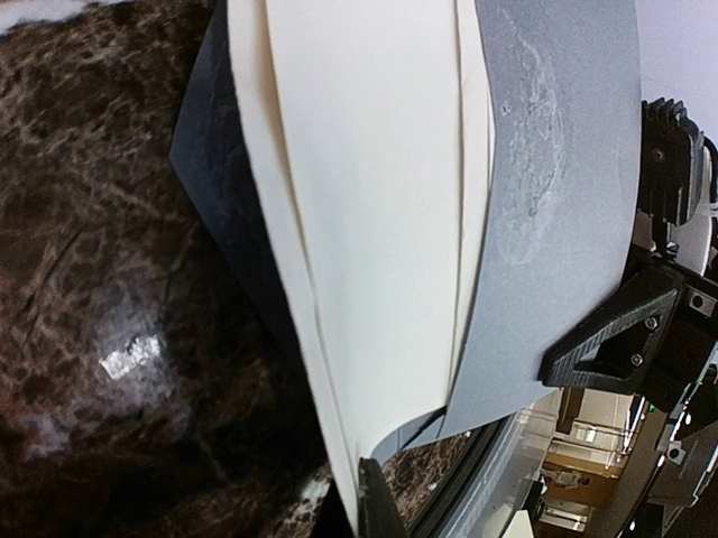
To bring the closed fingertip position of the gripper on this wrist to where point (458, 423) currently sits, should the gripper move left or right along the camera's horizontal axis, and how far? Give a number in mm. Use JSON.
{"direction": "right", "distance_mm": 39}

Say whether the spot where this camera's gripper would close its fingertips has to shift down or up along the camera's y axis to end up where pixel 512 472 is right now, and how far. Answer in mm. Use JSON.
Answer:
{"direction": "down", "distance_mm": 168}

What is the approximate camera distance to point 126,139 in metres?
0.051

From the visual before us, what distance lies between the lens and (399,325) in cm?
10.1

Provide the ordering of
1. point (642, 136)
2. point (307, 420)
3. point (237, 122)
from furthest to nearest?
point (642, 136)
point (307, 420)
point (237, 122)

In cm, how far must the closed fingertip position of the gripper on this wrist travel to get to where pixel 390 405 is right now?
2.3

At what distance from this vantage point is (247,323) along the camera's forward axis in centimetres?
7.5

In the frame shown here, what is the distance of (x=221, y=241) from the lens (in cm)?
6.7

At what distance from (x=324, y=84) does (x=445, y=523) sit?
0.790 ft

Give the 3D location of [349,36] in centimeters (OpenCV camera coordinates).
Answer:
(0.0, -5.0, 7.2)

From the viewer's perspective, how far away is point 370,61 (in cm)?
7.7

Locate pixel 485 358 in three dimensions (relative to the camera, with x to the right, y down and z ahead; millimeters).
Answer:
(47, 30, 126)

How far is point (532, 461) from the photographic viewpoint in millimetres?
514

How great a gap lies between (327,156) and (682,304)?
0.623 feet

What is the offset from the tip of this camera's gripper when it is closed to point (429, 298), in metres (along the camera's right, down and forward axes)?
(0.020, -0.046, 0.014)

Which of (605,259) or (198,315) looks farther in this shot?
(605,259)

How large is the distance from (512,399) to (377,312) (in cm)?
8.4

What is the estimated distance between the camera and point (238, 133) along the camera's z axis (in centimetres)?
6.3

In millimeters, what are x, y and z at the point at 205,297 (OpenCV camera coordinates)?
(-26, 5, 67)

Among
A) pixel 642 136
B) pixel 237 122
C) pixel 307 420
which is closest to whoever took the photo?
pixel 237 122

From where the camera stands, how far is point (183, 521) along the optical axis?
0.209 feet

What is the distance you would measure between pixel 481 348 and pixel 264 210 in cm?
9.0

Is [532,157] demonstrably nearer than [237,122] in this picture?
No

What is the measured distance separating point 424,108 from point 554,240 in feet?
0.225

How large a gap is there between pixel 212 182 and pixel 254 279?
2.0 cm

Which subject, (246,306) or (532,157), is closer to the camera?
(246,306)

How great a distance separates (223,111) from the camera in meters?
0.061
